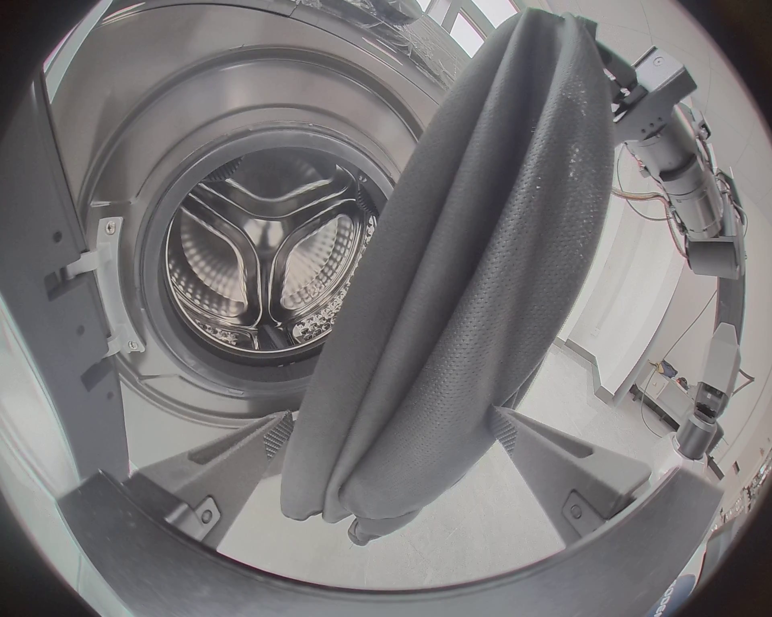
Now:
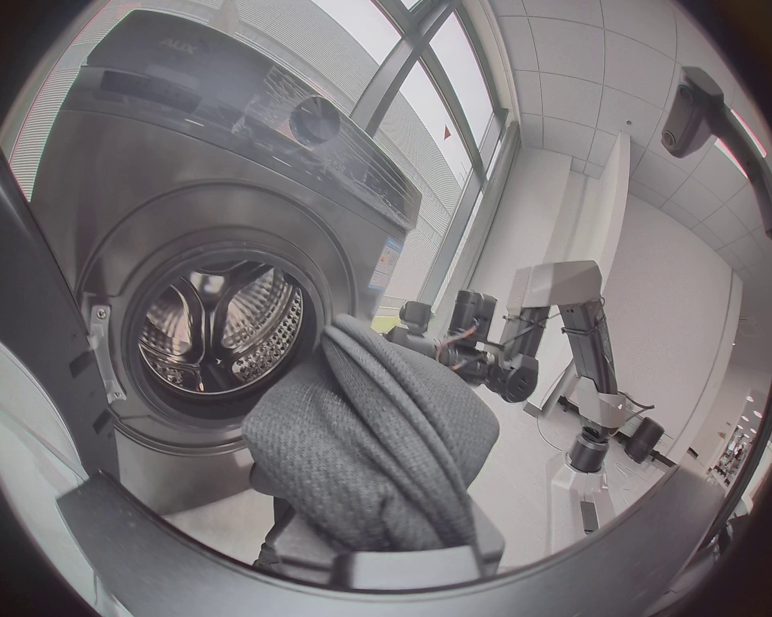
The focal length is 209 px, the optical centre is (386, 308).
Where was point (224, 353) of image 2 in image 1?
[284, 315]
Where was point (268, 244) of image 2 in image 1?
[341, 132]
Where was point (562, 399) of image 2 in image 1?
[634, 388]
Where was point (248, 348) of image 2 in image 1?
[311, 309]
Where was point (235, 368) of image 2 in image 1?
[296, 331]
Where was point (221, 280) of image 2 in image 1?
[279, 231]
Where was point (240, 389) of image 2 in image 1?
[300, 348]
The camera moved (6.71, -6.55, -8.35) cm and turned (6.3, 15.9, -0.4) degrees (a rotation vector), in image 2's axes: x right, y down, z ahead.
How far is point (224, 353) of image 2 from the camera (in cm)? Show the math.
Same point in image 1: (284, 315)
Lens distortion: too large to triangulate
Depth by eye ≈ 51.2 cm
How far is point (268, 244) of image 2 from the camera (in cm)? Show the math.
Same point in image 1: (341, 132)
Lens distortion: too large to triangulate
Depth by eye ≈ 24.0 cm
